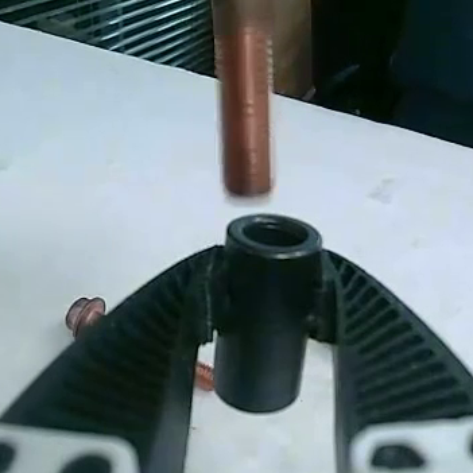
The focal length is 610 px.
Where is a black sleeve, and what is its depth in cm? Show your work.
Location: (268, 307)
Opposite edges: (256, 413), (277, 216)
Size in pixels = √((277 - 256)² + (413 - 216)²) = 198 px
Physical size ≈ 4.3 cm
Depth = focal length × physical size / size in pixels = 610 × 4.3 / 198 = 13.2 cm
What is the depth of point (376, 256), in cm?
32.3
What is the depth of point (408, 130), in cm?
49.8
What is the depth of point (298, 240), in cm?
13.6
